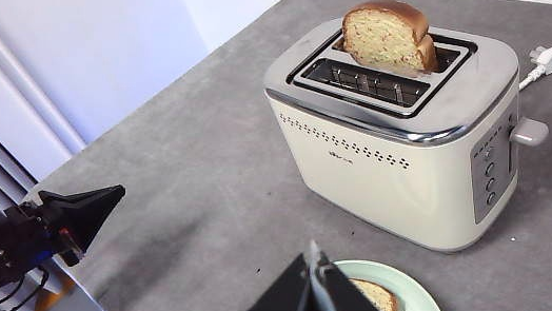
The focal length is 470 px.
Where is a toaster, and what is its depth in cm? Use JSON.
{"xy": [413, 153], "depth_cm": 40.3}
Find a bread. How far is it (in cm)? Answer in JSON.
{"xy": [385, 30], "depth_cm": 46.7}
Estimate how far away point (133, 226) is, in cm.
69.1
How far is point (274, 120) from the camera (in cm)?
77.2
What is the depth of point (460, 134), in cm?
38.6
